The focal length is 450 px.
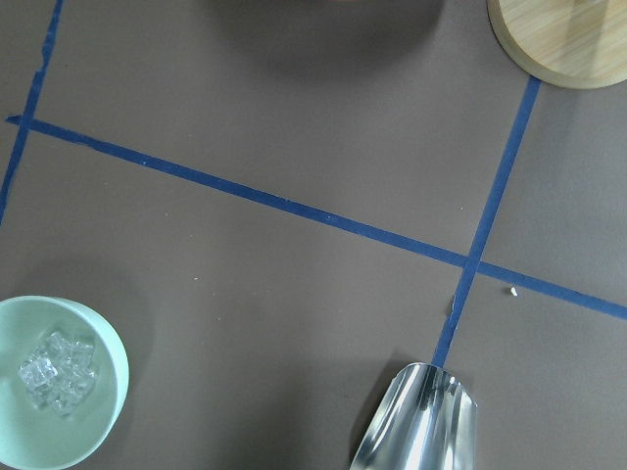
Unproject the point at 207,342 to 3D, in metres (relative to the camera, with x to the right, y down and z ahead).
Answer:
(-0.092, 0.093, 0.387)

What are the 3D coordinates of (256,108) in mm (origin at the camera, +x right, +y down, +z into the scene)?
(-49, -105, 379)

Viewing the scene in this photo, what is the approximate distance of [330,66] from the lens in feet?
1.226

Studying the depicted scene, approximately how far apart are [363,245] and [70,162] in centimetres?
26.4

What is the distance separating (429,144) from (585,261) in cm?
15.6

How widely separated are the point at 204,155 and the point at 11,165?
174mm

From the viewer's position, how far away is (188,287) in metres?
0.387

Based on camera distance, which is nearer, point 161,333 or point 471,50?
point 471,50

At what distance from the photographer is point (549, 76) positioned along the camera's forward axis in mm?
357

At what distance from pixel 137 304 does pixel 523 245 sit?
32.6 cm

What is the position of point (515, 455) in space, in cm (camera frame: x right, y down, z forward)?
(16.4, 18.2, 36.9)

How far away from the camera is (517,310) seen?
1.204 feet

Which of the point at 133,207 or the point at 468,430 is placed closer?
the point at 468,430

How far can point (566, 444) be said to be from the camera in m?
0.366

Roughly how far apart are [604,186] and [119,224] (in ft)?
1.320

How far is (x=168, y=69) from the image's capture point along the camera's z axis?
384mm

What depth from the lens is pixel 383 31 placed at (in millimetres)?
370

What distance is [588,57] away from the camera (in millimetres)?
349

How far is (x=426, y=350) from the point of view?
1.224 ft

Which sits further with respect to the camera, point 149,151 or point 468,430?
point 149,151

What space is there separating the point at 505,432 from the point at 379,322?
0.443 ft
